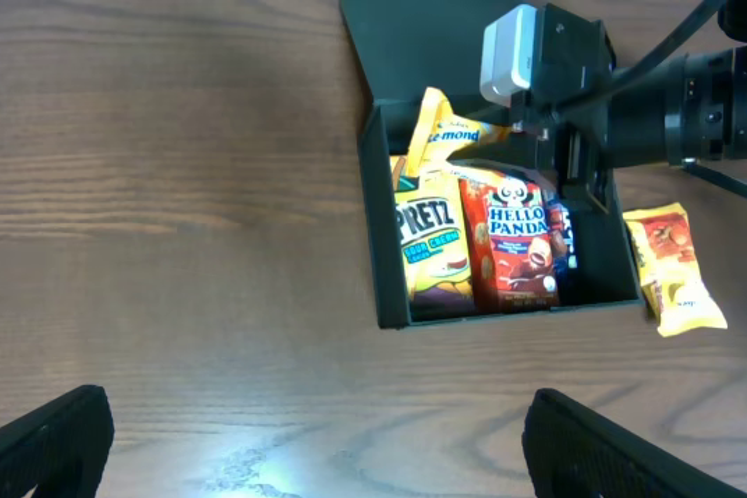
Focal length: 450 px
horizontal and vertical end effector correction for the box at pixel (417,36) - right 98 millimetres, up 67 millimetres
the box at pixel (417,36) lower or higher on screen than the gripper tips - higher
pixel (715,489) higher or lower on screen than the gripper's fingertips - lower
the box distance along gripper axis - 408 millimetres
